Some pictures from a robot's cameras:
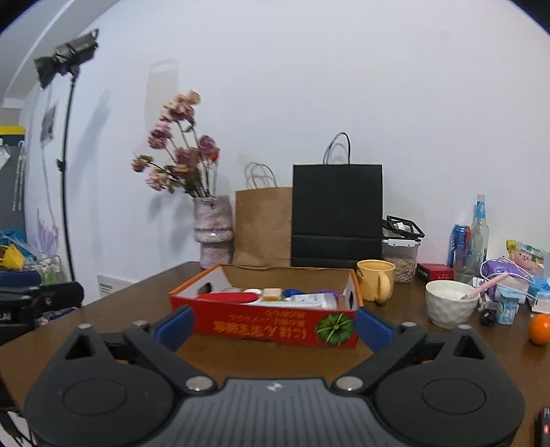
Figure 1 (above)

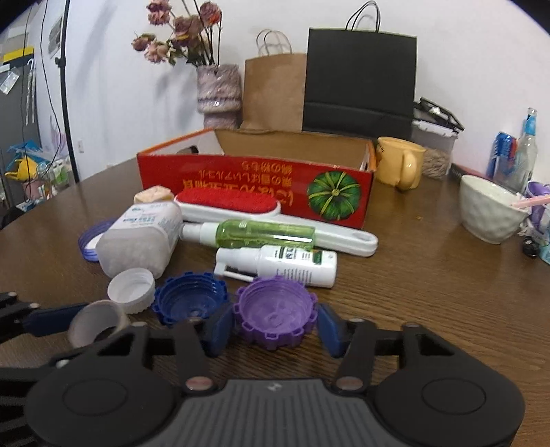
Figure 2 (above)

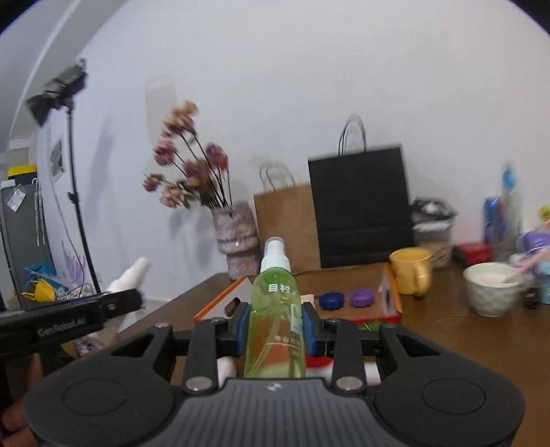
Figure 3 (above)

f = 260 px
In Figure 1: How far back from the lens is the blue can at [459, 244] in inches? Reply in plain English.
24.3 in.

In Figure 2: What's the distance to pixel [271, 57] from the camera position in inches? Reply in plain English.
Around 21.4 in.

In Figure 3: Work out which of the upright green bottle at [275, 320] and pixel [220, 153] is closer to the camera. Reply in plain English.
The upright green bottle at [275, 320] is closer.

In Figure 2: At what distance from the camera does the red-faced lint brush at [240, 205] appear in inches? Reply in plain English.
10.1 in from the camera.

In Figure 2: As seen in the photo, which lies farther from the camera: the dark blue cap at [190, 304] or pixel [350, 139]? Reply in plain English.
My answer is pixel [350, 139].

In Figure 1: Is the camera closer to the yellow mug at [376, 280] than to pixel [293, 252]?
Yes.

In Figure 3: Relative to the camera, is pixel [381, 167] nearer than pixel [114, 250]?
Yes.

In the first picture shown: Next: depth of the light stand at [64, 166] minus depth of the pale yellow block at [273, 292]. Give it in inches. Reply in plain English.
Roughly 6.7 in farther from the camera.

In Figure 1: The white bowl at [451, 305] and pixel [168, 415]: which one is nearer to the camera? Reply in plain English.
It's pixel [168, 415].

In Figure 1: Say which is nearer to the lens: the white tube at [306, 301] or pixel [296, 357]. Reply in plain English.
Pixel [296, 357] is closer to the camera.

